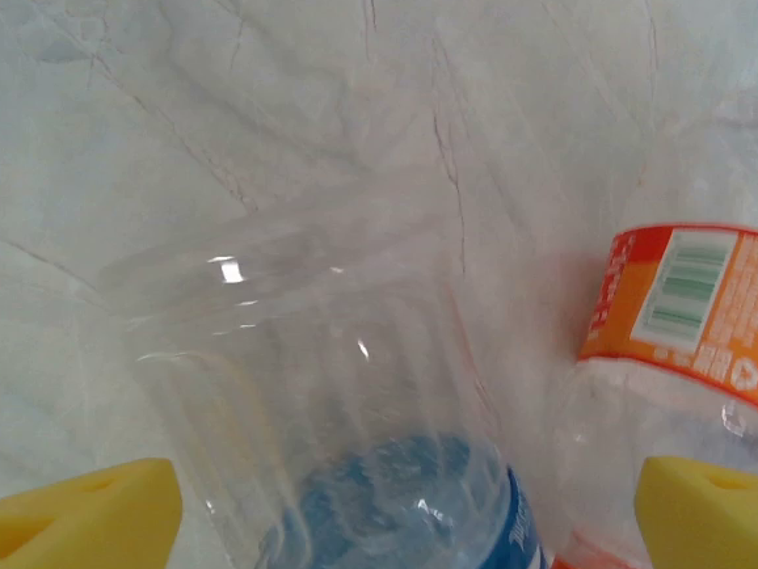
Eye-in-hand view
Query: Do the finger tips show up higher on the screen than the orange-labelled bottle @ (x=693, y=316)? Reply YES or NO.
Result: NO
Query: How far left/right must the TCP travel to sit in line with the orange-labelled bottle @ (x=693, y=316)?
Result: Right 0.070 metres
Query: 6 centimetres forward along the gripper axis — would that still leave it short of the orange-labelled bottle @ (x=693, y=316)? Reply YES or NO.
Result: NO
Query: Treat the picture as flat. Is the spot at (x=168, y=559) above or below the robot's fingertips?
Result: Below
